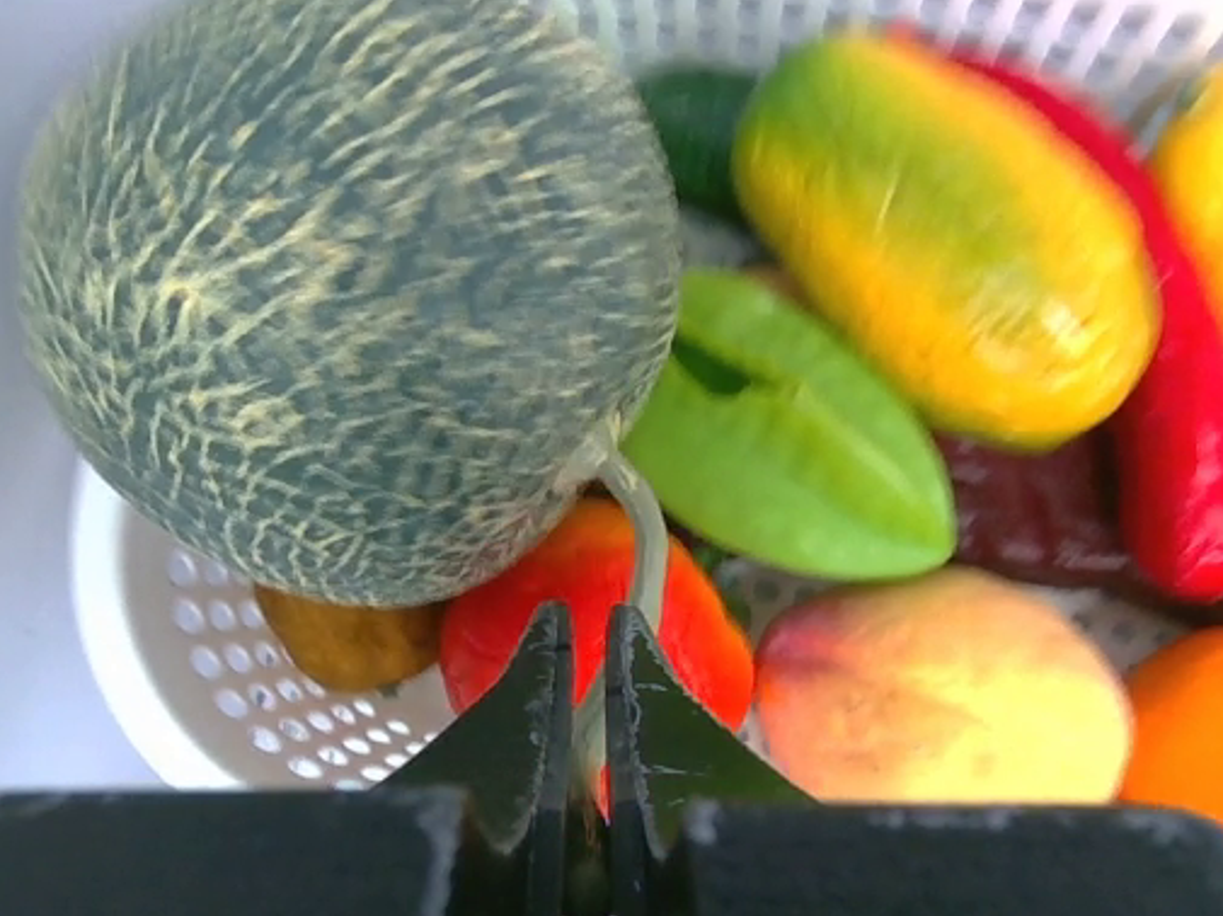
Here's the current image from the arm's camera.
green star-shaped fruit position in the image ... (790, 449)
sensor-to-red chilli distance (centimetres) ... 22.1
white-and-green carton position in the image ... white-and-green carton not visible
the netted green melon at (354, 267) span across (centimetres) ... 9.5
